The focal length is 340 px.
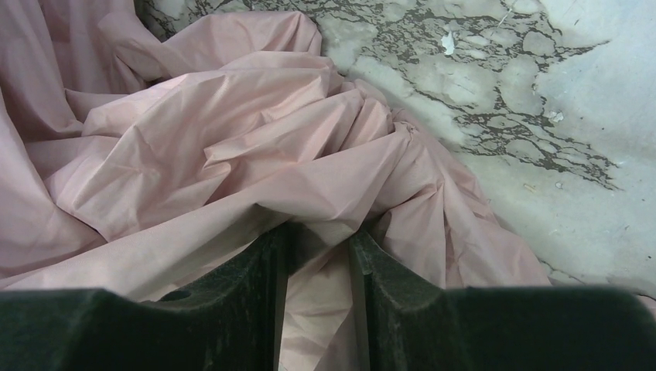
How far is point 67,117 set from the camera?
0.160m

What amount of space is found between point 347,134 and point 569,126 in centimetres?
9.3

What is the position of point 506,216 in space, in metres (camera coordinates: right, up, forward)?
(0.083, -0.013, 0.157)

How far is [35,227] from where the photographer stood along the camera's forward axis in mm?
138

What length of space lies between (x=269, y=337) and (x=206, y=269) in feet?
0.128

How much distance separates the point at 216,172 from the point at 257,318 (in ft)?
0.241

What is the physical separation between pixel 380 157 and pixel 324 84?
40mm

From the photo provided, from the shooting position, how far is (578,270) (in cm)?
15.0

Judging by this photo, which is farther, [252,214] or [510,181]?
[510,181]

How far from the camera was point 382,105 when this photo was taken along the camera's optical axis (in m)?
0.162

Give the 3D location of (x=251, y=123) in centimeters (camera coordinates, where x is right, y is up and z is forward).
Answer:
(-3.4, 2.7, 14.4)

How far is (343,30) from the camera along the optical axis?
16.8cm

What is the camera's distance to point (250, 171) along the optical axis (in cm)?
14.1

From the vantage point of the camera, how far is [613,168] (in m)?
0.136

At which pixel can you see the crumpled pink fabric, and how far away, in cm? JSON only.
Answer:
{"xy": [232, 147], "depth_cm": 13.8}

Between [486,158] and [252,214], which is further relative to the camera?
[486,158]

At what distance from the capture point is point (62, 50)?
17.3cm
